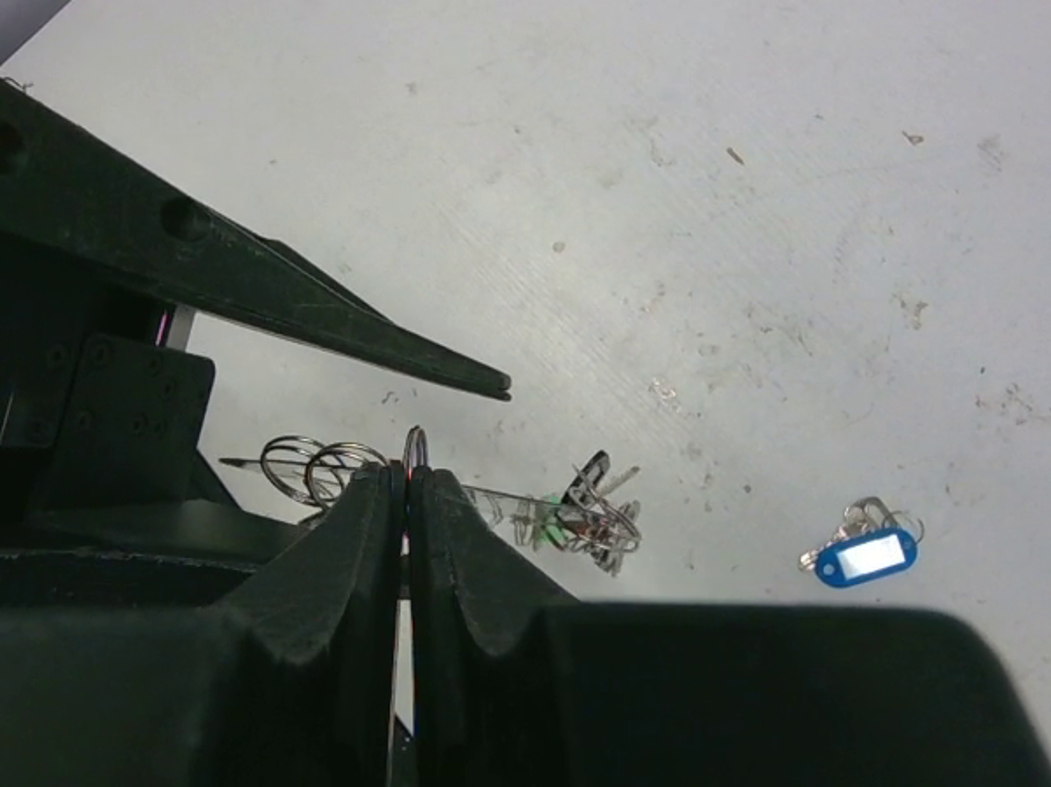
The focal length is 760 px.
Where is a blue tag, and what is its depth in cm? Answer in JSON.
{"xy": [875, 555], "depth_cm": 37.9}
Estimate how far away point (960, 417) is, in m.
0.385
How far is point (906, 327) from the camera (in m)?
0.396
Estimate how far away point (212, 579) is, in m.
0.147
